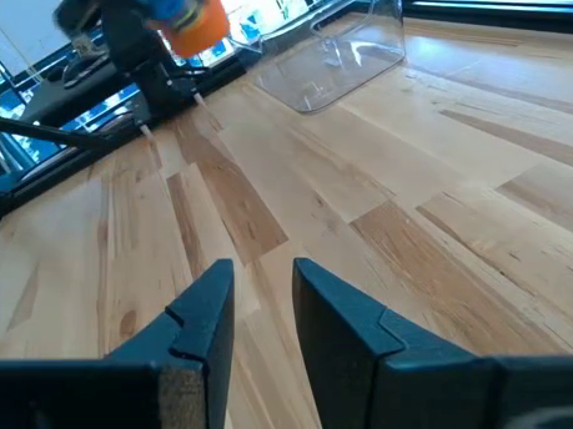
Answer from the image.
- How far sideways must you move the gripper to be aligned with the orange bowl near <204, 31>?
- The side-to-side move that centers the gripper on the orange bowl near <204, 31> is 3.7 cm to the left.
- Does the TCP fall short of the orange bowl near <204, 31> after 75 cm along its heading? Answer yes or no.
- no
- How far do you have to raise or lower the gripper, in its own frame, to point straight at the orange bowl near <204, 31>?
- According to the wrist camera, the orange bowl near <204, 31> sits relative to the claw's center line at 7.7 cm up.
